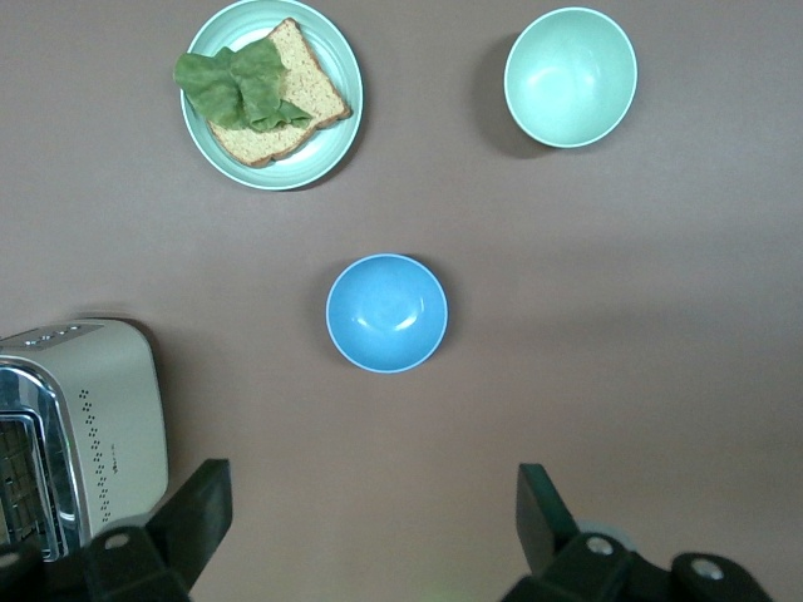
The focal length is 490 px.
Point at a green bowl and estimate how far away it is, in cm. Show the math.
Position in the image: (570, 69)
Opposite edges: (505, 77), (636, 77)
Size in the image = 636 - 505 = 131 px
Actual size ≈ 13.2 cm
Depth = focal length · actual size / size in the image = 490 · 13.2 / 131 = 49.4 cm
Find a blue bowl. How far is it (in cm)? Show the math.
Position in the image: (385, 304)
Opposite edges: (344, 271), (429, 355)
Size in the image = √((429 - 344)² + (355 - 271)²) = 120 px
Actual size ≈ 13.5 cm
Depth = focal length · actual size / size in the image = 490 · 13.5 / 120 = 55.1 cm
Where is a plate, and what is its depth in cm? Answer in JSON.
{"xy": [244, 21], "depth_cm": 52.4}
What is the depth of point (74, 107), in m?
0.55
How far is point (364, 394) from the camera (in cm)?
61.3
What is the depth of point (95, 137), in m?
0.56
